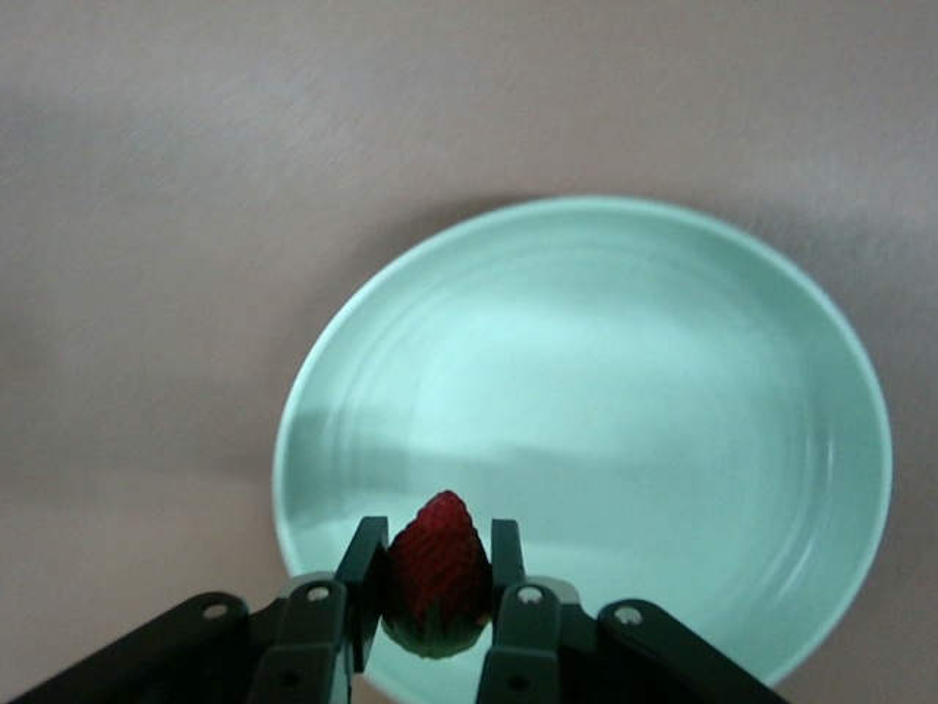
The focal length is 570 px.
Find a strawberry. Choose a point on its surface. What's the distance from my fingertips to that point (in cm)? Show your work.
Where the fingertips would meet: pixel (437, 573), depth ≈ 16.4 cm
Strawberry: pixel (437, 607), depth ≈ 13.1 cm
Forward = object depth - fingertip depth = 13.1 - 16.4 = -3.3 cm
Right of the fingertips ≈ 0.2 cm
Down from the fingertips ≈ -0.5 cm
Total distance = √(forward² + right² + down²) = √((-3.3)² + 0.2² + (-0.5)²) = 3.3 cm
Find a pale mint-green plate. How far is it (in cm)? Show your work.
Location: (626, 380)
Edge pixels: (313, 350), (890, 483)
Size in the image = √((890 - 313)² + (483 - 350)²) = 592 px
Physical size ≈ 18.7 cm
Distance = focal length × physical size / size in the image = 570 × 18.7 / 592 = 18.0 cm
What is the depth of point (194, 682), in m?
0.103
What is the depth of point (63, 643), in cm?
23.9
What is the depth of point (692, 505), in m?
0.206
